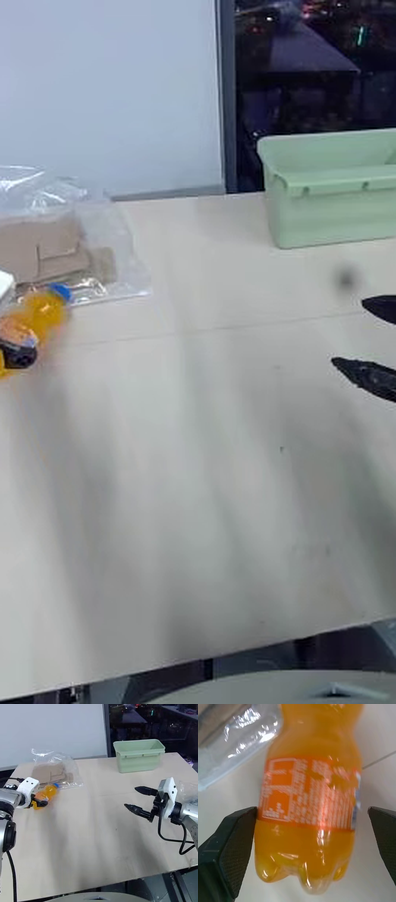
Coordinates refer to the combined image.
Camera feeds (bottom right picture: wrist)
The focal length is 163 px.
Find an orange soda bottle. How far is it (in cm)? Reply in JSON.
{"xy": [311, 799], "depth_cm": 7.6}
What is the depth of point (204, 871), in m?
0.056
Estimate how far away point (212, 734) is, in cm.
13.5
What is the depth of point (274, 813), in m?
0.081
